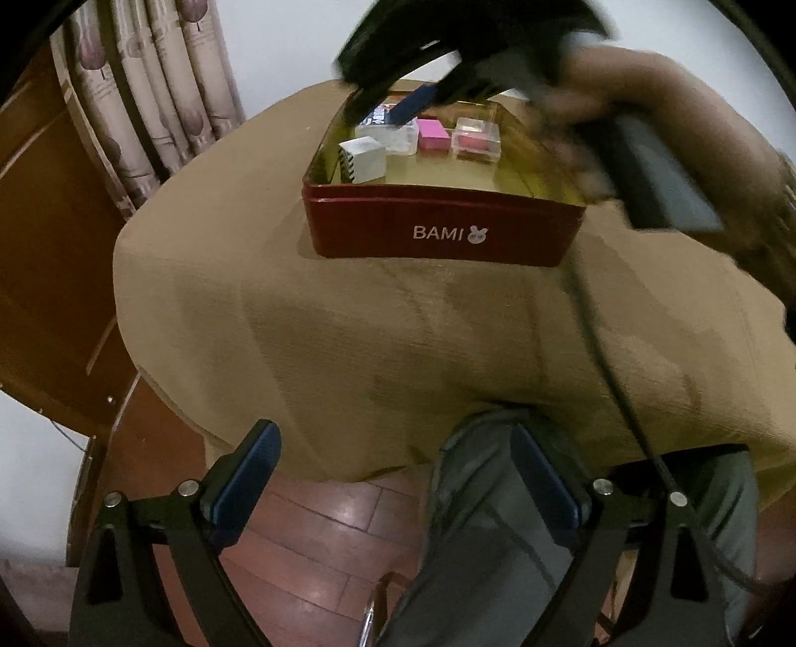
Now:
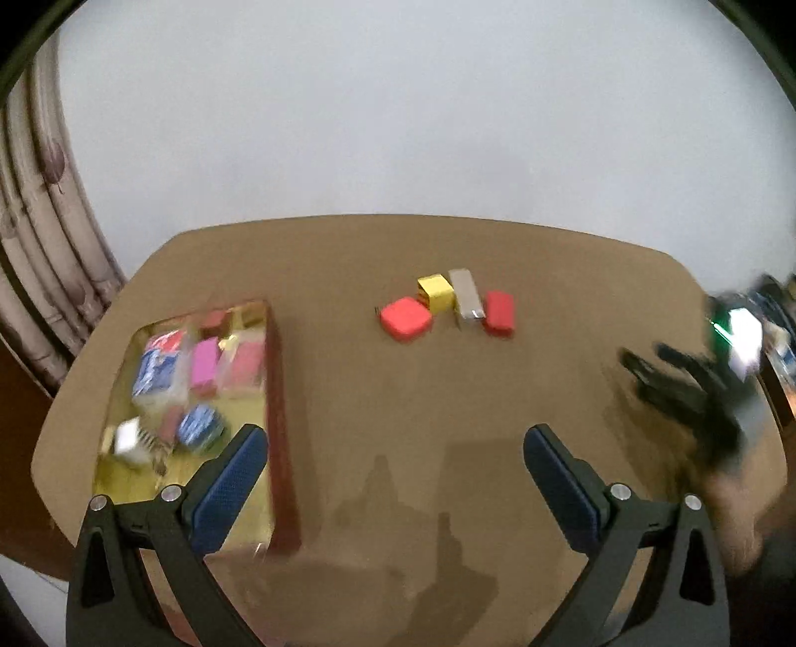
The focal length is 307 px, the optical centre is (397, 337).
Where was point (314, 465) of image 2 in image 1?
hidden
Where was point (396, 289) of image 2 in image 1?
hidden
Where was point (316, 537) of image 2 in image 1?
[568, 257]
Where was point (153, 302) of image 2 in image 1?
[328, 106]
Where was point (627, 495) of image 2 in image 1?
on the gripper
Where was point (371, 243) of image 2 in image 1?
hidden
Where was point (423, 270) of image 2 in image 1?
hidden
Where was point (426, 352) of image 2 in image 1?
hidden
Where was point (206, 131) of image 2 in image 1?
out of view
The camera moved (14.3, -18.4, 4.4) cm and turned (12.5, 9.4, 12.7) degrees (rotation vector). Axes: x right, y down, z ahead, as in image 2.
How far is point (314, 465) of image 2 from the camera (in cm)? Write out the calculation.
Same point in image 1: hidden, so can't triangulate
Depth: about 22.7 cm
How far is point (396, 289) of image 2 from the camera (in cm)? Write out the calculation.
Same point in image 1: hidden, so can't triangulate
Depth: about 38.1 cm
